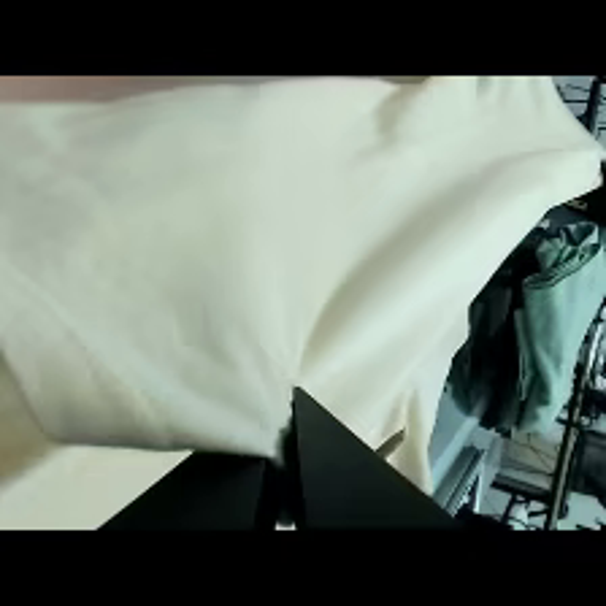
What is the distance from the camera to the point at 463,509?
0.906 metres

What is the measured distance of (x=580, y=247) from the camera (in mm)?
872

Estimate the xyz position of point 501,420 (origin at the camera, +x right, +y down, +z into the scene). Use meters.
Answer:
(0.354, 0.173, 1.047)

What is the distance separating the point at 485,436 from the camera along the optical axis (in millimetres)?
1070

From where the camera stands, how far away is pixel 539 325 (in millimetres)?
899

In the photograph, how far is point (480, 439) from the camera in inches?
41.07

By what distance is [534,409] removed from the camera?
3.350 feet

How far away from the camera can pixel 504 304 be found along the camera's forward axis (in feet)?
3.013

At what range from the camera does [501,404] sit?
1038 mm

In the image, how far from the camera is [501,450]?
1.190 meters
